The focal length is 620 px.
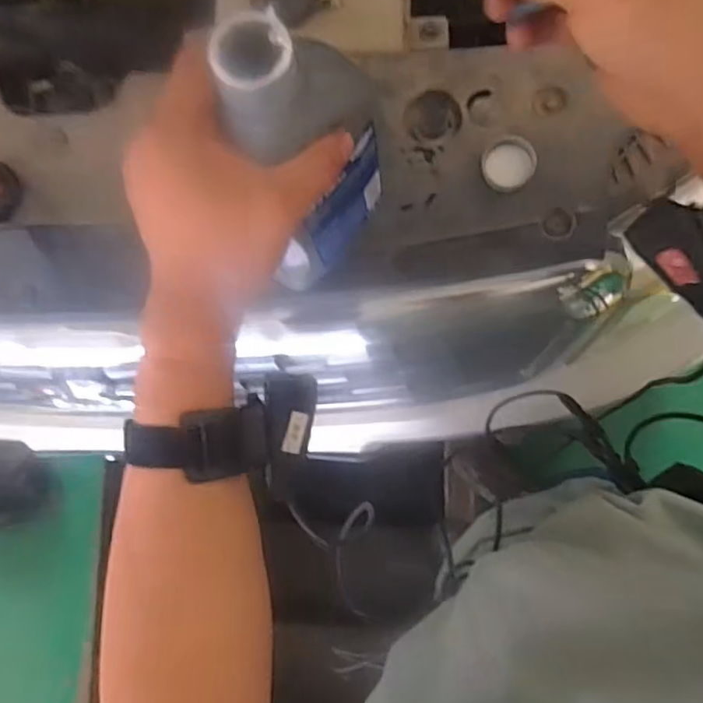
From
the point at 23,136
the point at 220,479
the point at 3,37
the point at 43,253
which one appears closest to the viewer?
the point at 220,479

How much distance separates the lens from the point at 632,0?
0.844ft

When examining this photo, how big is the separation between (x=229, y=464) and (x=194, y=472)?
0.84 inches

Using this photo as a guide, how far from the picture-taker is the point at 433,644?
44.7 cm

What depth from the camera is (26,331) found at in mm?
535

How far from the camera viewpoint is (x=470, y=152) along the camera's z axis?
0.495 metres

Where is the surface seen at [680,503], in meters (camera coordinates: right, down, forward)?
(0.264, 0.122, 0.469)

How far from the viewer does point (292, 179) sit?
0.306 metres

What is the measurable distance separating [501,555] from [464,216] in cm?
27.1

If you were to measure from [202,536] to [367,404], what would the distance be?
384 millimetres

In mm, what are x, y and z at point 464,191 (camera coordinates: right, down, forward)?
(92, -126, 492)

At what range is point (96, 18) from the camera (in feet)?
2.183

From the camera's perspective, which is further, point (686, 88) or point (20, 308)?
point (20, 308)

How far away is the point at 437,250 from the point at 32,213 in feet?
1.138

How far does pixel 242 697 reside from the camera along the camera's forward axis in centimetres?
31.5

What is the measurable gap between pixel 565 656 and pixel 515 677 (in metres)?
0.032

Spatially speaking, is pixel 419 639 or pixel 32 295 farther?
pixel 32 295

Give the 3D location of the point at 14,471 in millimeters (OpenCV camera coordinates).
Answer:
(-780, 284, 1505)

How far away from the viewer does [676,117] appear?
0.913 ft

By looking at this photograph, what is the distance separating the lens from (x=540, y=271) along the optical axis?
0.496 m

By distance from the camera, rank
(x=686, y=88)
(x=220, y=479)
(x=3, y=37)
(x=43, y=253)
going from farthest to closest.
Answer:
(x=3, y=37) > (x=43, y=253) > (x=220, y=479) > (x=686, y=88)

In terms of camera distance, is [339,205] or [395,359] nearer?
[339,205]
